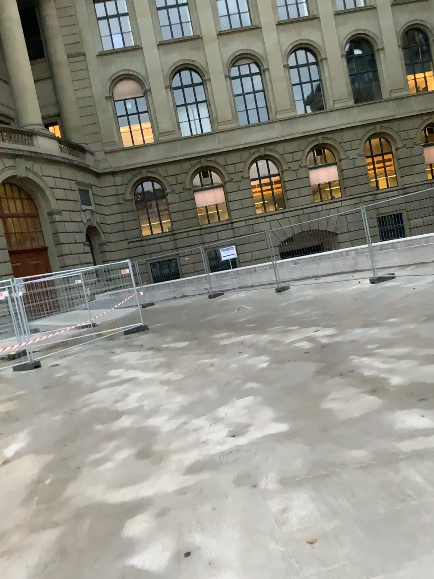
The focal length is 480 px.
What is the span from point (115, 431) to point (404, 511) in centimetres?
291

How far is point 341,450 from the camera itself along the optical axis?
3201mm

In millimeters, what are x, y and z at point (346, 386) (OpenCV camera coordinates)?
(1231, 981, 4547)

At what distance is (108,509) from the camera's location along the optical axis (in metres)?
3.05

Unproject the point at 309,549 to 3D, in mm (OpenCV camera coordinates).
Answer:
(433, 1229, 2215)

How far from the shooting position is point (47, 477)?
3.80 metres

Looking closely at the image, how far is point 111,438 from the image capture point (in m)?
4.40

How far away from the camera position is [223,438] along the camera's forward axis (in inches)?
152

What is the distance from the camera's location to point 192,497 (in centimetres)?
295

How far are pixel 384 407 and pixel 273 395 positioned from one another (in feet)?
4.00

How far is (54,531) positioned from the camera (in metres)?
2.92

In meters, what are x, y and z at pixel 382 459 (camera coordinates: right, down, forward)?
(1.02, 1.08, 2.95)

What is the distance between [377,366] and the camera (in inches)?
196

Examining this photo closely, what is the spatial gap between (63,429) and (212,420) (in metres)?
1.69

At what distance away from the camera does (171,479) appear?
129 inches
